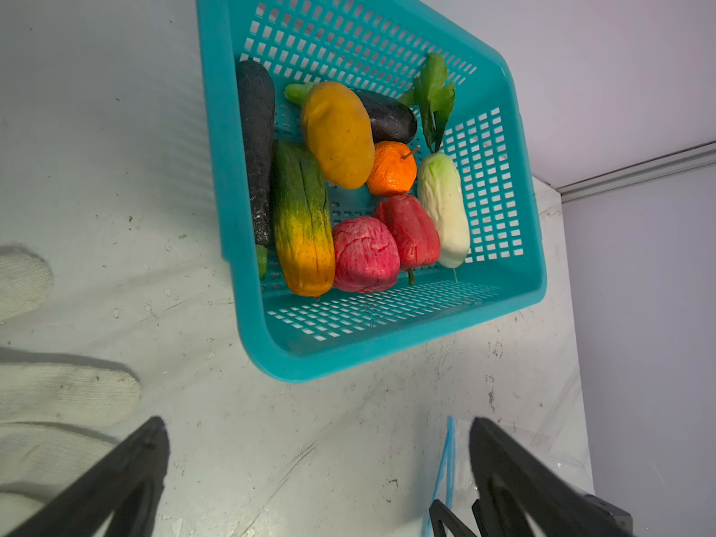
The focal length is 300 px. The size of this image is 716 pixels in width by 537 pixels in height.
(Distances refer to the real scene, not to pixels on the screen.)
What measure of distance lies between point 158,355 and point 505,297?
30.0cm

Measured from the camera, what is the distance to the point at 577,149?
625mm

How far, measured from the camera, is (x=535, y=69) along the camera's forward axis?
42.9 cm

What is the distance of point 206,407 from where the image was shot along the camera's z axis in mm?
214

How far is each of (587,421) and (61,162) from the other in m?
0.945

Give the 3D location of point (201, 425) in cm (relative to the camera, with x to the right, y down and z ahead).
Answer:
(-11.6, 10.8, 21.1)

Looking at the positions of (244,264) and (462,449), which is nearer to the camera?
(244,264)

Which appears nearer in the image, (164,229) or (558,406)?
(164,229)

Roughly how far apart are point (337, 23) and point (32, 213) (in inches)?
10.05

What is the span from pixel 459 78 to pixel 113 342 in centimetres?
41.1

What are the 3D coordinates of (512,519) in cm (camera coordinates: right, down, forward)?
(4.0, 6.2, 8.6)

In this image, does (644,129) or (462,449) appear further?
(644,129)

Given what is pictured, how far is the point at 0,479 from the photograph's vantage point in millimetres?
139

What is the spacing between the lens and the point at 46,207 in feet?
0.545

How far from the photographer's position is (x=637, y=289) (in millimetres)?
684

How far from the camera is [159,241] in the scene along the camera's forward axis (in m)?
0.206

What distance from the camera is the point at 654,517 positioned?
63.9 centimetres

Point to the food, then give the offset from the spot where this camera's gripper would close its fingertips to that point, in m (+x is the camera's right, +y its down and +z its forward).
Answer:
(337, 134), offset (-0.006, -0.153, 0.155)
